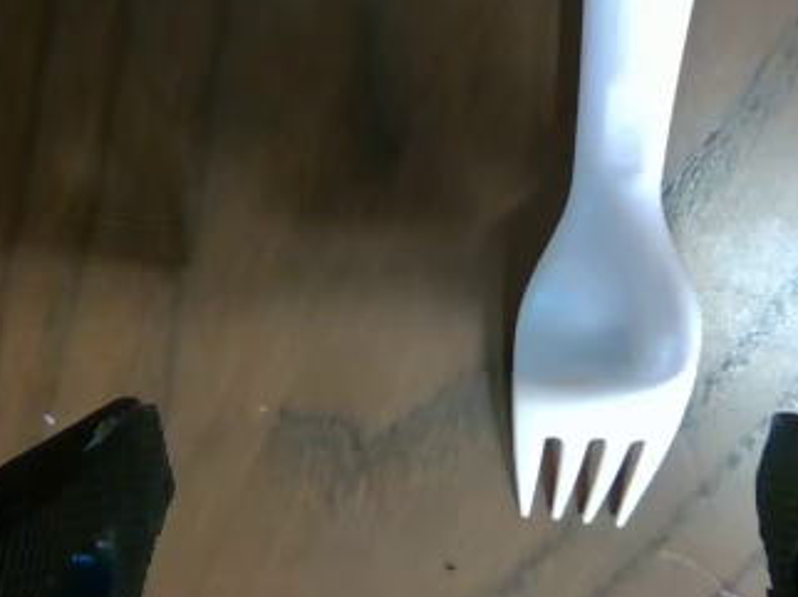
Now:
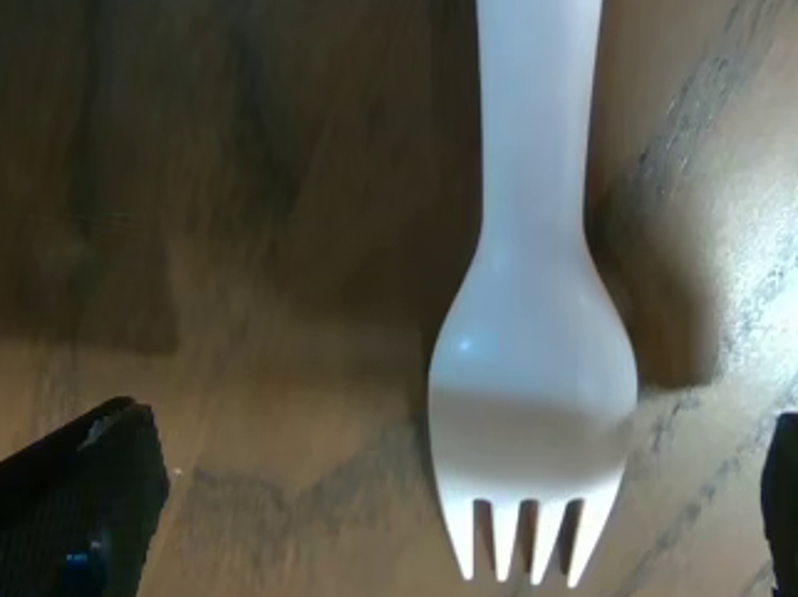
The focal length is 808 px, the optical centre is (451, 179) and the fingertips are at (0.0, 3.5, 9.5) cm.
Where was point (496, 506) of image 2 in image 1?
[566, 445]
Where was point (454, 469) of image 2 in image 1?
[532, 410]
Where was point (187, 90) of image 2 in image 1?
[307, 54]
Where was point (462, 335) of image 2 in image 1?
[548, 286]
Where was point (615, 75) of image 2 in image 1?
[697, 61]
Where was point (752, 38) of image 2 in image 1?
out of view
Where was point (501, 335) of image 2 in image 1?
[584, 285]
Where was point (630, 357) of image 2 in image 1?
[695, 312]
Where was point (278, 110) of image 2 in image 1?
[389, 79]
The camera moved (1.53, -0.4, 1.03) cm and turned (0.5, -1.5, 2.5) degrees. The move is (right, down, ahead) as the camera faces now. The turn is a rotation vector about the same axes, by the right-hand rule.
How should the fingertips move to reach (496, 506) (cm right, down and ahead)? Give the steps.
In image 1: (566, 445)
Lens distortion: small
With the camera's turn undone = (566, 445) rotated by (-0.5, 1.5, -2.5) degrees = (600, 448)
Shift in x = 600 - 496 = 104 px
Pixels from centre = 600 - 451 = 149 px
Depth = (focal length * move right - pixels from centre * move ahead) / shift = (808 * 1.53 - 149 * 1.03) / 104 = (1236.24 - 153.47) / 104 = 1082.77 / 104 = 10.4 cm
Right of the camera = (x - centre x) * depth / focal length = (496 - 451) * 10.4 / 808 = 0.6 cm
Down from the camera = (y - centre y) * depth / focal length = (506 - 179) * 10.4 / 808 = 4.2 cm
From the fingertips = (right, down, depth) - fingertips = (0.6, 4.2, 10.4) - (0.0, 3.5, 9.5) = (0.6, 0.7, 0.9) cm
Between the fingers? maybe
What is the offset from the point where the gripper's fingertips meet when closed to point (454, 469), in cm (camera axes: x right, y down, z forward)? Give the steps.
In image 1: (532, 410)
Lens distortion: small
With the camera's turn undone = (532, 410) rotated by (-0.5, 1.5, -2.5) degrees = (564, 414)
Shift in x = 564 - 454 = 110 px
Pixels from centre = 564 - 451 = 113 px
Depth = (focal length * move right - pixels from centre * move ahead) / shift = (808 * 1.53 - 113 * 1.03) / 110 = (1236.24 - 116.39) / 110 = 1119.85 / 110 = 10.2 cm
Right of the camera = (x - centre x) * depth / focal length = (454 - 451) * 10.2 / 808 = 0.0 cm
Down from the camera = (y - centre y) * depth / focal length = (469 - 179) * 10.2 / 808 = 3.7 cm
From the fingertips = (right, down, depth) - fingertips = (0.0, 3.7, 10.2) - (0.0, 3.5, 9.5) = (0.0, 0.2, 0.7) cm
Between the fingers? maybe
